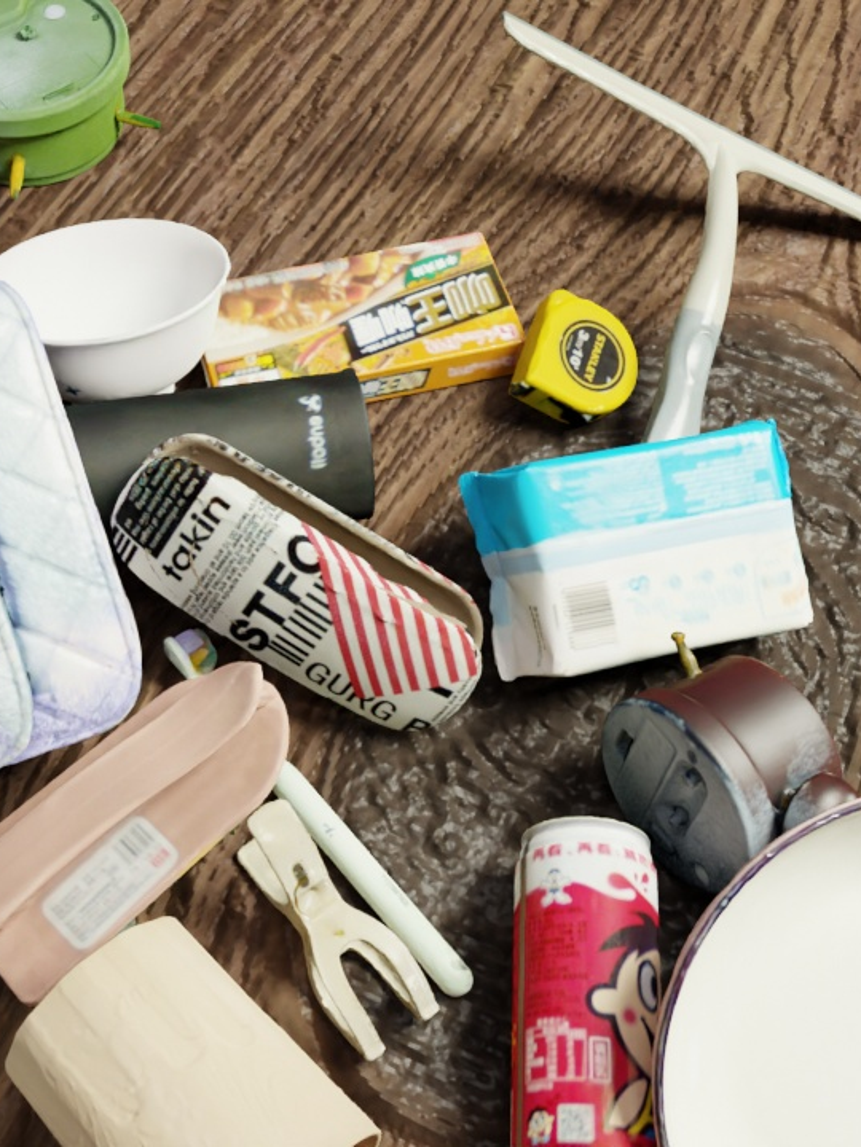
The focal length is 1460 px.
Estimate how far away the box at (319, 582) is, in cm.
61.0
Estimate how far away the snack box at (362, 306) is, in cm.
71.8
